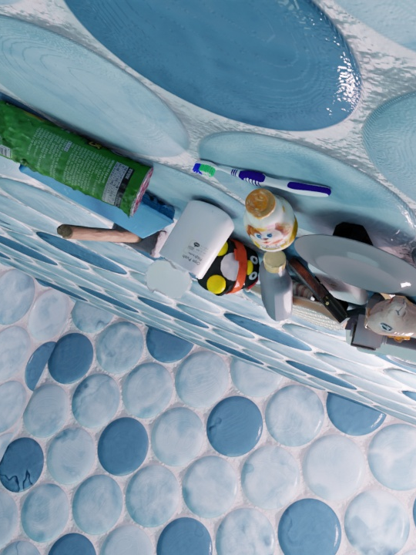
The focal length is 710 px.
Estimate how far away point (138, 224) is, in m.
1.076
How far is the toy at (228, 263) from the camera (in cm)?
116.5
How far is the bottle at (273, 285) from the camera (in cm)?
115.0
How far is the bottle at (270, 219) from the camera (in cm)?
85.8
